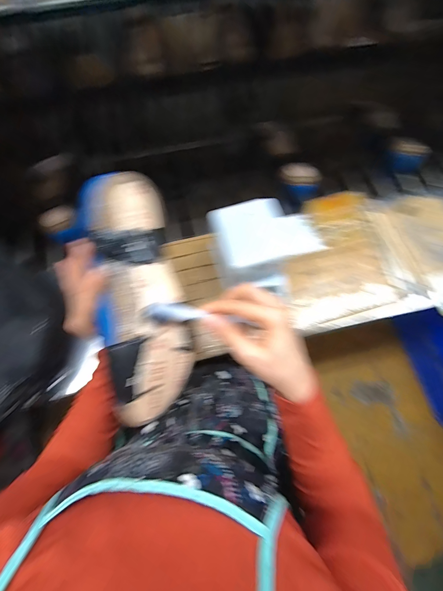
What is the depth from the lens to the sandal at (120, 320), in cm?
25.6
